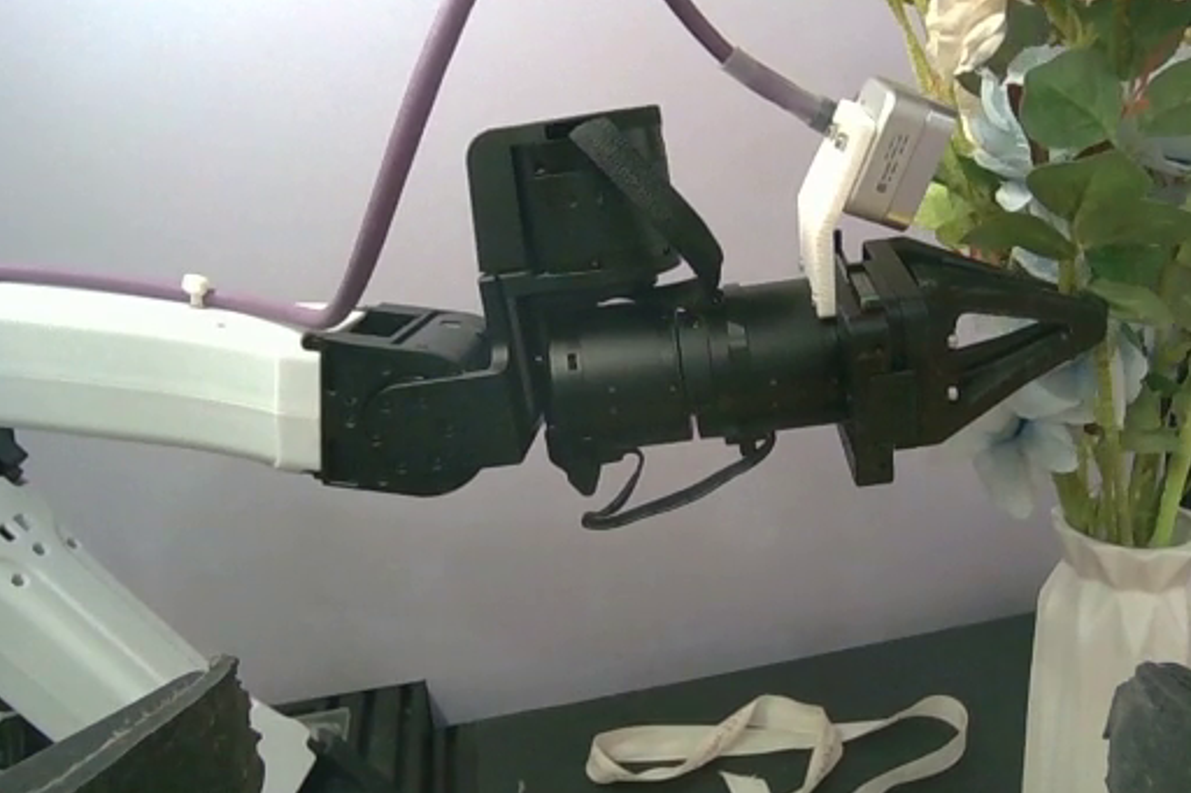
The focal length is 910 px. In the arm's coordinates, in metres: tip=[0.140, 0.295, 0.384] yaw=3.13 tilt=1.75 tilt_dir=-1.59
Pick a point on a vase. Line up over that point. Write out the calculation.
Vase: at (1117, 608)
Spot straight below the gripper: below the picture
Gap right in the picture ≈ 0.197 m
Gap up in the picture ≈ 0.303 m
Picture right, in the arm's axes = (cos(yaw), sin(yaw)) = (cos(3.13), sin(3.13)) = (-1.000, 0.012)
Picture up, in the arm's axes = (-sin(yaw), cos(yaw)) = (-0.012, -1.000)
Move = gap right × picture right + gap up × picture up = 0.197 × (-1.000, 0.012) + 0.303 × (-0.012, -1.000) = (-0.201, -0.301) m
Target = tip + move = (0.140, 0.295) + (-0.201, -0.301) = (-0.061, -0.006) m
Distance to move = √((-0.201)² + (-0.301)²) = 0.362 m
Lined up before the move (within 0.02 m)? 0.362 ≥ 0.02, so no
